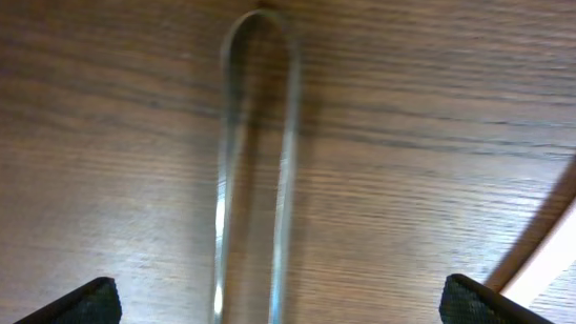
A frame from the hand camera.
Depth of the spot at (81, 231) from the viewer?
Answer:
About 0.148m.
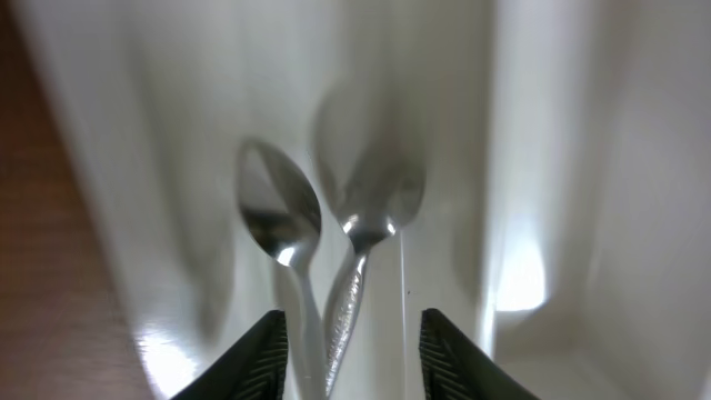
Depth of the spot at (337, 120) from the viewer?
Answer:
About 0.122m.
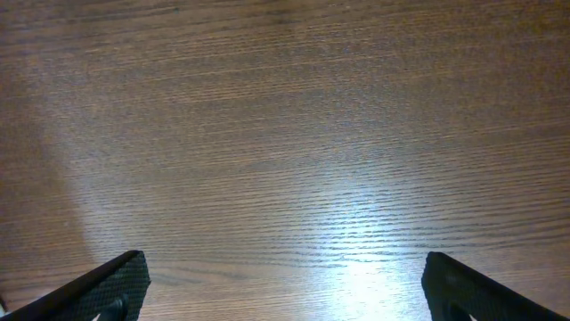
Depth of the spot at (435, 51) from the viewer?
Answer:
About 0.166m.
